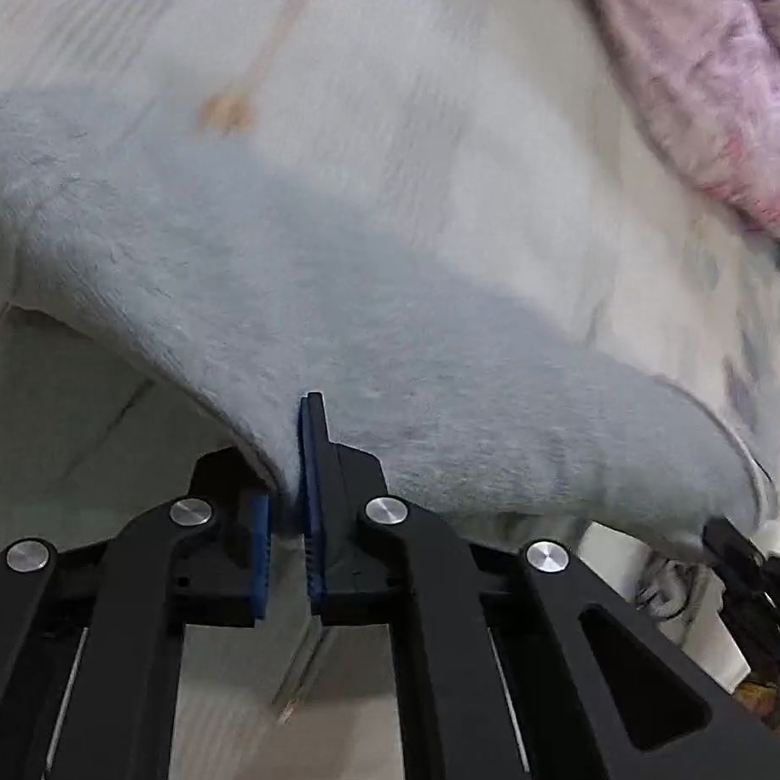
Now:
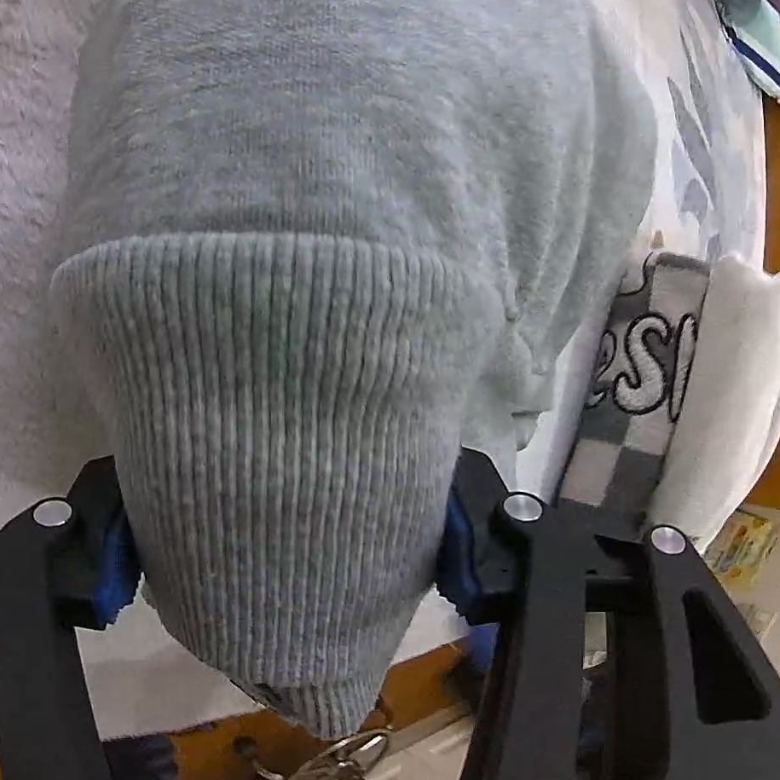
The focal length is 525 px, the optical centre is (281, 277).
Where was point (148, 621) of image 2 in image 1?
[340, 758]
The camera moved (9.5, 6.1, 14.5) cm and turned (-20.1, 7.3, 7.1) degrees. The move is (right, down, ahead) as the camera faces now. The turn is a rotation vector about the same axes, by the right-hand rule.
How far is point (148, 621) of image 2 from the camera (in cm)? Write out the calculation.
Same point in image 1: (340, 758)
Lens distortion: too large to triangulate
Depth ~ 19.0 cm
